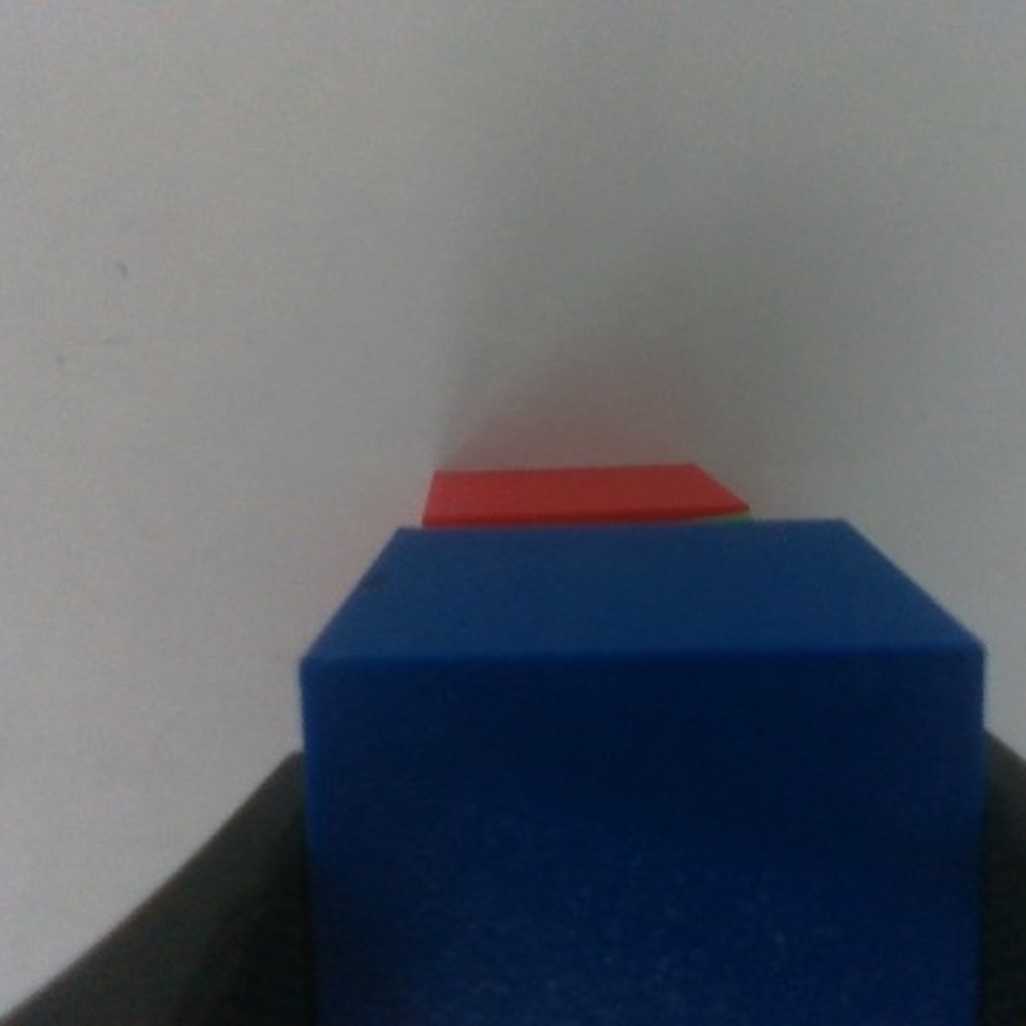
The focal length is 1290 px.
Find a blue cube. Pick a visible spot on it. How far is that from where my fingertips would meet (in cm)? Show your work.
Where the fingertips would meet: pixel (664, 828), depth ≈ 11.9 cm
Blue cube: pixel (645, 716), depth ≈ 9.1 cm
Ahead = object depth − fingertip depth = 9.1 − 11.9 = -2.8 cm
Right of the fingertips ≈ -0.2 cm
Down from the fingertips ≈ -1.5 cm
Straight-line distance = √(ahead² + right² + down²) = √((-2.8)² + (-0.2)² + (-1.5)²) = 3.2 cm
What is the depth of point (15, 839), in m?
0.236
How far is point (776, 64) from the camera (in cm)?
22.5
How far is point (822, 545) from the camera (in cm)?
14.1
